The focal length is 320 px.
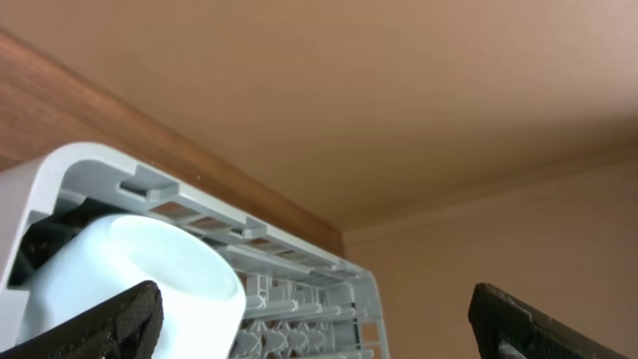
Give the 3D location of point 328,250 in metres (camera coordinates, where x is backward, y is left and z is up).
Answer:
(-0.632, -0.024, -0.141)

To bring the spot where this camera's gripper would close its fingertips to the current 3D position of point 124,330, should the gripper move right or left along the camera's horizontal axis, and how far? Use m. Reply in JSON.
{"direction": "left", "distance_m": 0.046}

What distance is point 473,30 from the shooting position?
0.909 ft

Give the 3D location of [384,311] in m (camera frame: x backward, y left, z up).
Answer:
(-0.638, -0.135, -0.264)

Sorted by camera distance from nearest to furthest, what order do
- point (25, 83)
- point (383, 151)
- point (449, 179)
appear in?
point (25, 83), point (383, 151), point (449, 179)

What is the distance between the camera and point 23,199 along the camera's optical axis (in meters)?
0.12

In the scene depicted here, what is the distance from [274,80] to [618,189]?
611mm

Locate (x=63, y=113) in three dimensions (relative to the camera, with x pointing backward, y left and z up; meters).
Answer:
(-0.246, 0.194, 0.050)

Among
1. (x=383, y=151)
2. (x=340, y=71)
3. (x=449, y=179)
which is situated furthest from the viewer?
(x=449, y=179)

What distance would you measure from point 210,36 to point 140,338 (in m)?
0.23

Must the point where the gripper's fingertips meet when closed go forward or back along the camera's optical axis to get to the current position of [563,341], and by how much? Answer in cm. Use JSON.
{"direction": "back", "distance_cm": 3.3}

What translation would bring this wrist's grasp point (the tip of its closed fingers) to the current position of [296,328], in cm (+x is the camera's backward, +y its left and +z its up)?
(-30.9, 2.4, -15.3)

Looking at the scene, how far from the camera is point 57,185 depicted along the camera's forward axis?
131 millimetres

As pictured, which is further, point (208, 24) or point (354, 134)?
point (354, 134)

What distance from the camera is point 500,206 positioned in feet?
2.01

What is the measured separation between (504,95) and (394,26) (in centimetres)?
18.1

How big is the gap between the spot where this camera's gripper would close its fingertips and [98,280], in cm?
11.3

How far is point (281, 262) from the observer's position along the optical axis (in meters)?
0.36

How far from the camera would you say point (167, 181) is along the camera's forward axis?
0.19m

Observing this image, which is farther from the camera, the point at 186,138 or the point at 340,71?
the point at 186,138

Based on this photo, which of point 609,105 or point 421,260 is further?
point 421,260

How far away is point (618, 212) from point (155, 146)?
703mm

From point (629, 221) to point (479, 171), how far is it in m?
0.25

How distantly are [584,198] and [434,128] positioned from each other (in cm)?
36.8

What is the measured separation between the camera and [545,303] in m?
0.54

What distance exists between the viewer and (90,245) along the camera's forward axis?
0.15 meters

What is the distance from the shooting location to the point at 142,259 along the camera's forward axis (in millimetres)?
168
